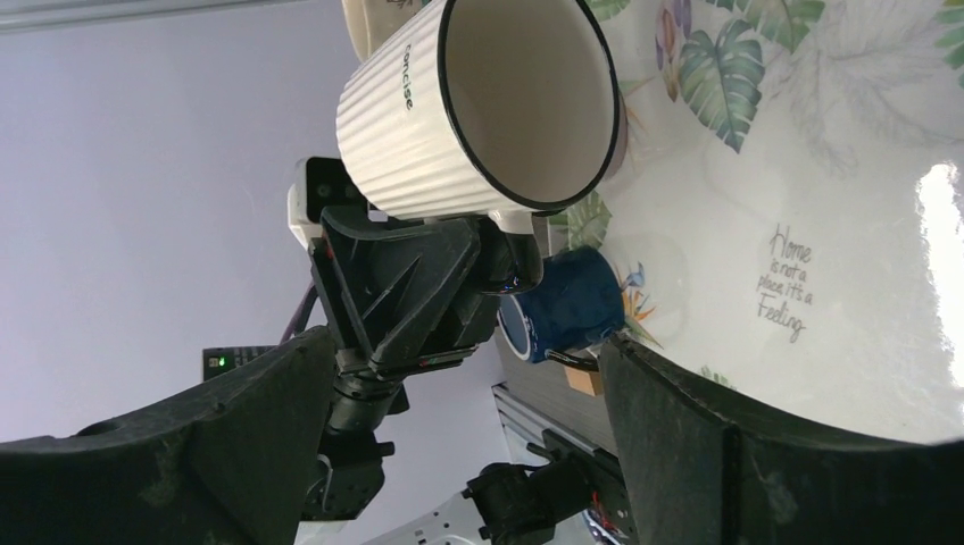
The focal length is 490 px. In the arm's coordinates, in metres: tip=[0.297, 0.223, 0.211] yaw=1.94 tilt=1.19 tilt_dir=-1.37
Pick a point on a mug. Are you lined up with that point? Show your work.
Mug: pixel (489, 108)
Going straight down, the gripper lands at: (890, 209)
Error right in the picture: about -0.088 m
Error up in the picture: about 0.032 m
Picture right, in the arm's axes = (cos(yaw), sin(yaw)) = (cos(1.94), sin(1.94)) = (-0.361, 0.933)
Picture up, in the arm's axes = (-sin(yaw), cos(yaw)) = (-0.933, -0.361)
Move = error right * picture right + error up * picture up = -0.088 * (-0.361, 0.933) + 0.032 * (-0.933, -0.361) = (0.002, -0.094) m
New position = tip + move = (0.297, 0.223) + (0.002, -0.094) = (0.299, 0.129) m
Distance to move = sqrt(0.002^2 + (-0.094)^2) = 0.094 m
Lined up (within 0.02 m)? 0.094 >= 0.02, so no
